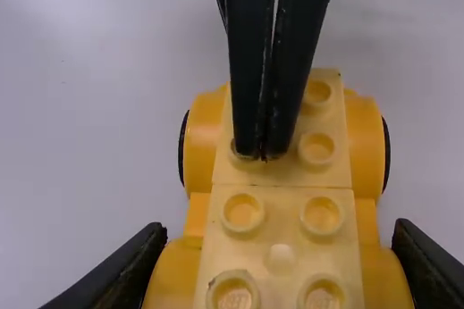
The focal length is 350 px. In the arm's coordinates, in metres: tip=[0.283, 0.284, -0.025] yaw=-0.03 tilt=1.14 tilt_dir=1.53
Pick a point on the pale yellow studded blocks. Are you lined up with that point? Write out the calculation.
Pale yellow studded blocks: pixel (282, 236)
Where the gripper would land, going straight down: (279, 242)
Error right in the picture ≈ 0.000 m
Error up in the picture ≈ -0.009 m
Picture right, in the arm's axes = (cos(yaw), sin(yaw)) = (cos(-0.03), sin(-0.03)) = (1.000, -0.030)
Picture up, in the arm's axes = (-sin(yaw), cos(yaw)) = (0.030, 1.000)
Move = error right × picture right + error up × picture up = 0.000 × (1.000, -0.030) + (-0.009) × (0.030, 1.000) = (0.000, -0.009) m
Target = tip + move = (0.283, 0.284) + (0.000, -0.009) = (0.283, 0.275) m
Distance to move = √(0.000² + (-0.009)²) = 0.009 m
Lined up (within 0.02 m)? 0.009 < 0.02, so yes
